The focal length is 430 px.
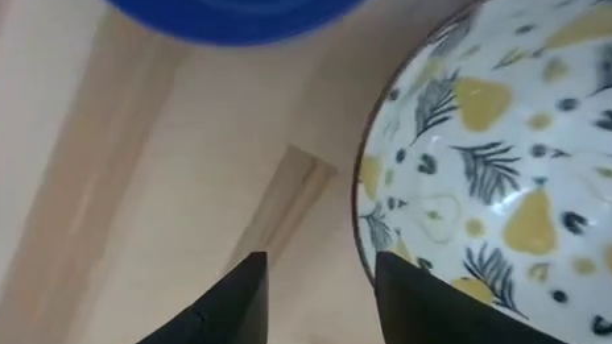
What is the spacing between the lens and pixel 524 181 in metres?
0.169

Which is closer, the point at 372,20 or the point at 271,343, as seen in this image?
the point at 372,20

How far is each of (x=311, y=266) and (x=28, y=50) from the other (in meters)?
0.144

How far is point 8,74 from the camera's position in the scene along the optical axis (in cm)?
16.4

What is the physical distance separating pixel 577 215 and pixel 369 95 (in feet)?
0.297

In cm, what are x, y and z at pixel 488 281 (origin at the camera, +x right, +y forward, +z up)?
(7.0, 16.7, -4.3)

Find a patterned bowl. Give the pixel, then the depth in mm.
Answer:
(545, 177), 168 mm

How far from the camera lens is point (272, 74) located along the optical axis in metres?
0.165

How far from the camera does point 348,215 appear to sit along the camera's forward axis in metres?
0.176

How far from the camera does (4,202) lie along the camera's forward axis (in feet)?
0.575

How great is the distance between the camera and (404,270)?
9.3 centimetres

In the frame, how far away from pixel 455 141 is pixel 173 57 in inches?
4.40

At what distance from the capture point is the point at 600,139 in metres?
0.160

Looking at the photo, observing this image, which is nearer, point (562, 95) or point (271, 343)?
point (562, 95)

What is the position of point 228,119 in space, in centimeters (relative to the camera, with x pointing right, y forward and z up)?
(-3.1, 16.8, 2.1)

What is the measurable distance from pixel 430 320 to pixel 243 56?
4.80 inches

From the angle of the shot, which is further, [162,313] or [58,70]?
[162,313]

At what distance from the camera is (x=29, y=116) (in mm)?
168
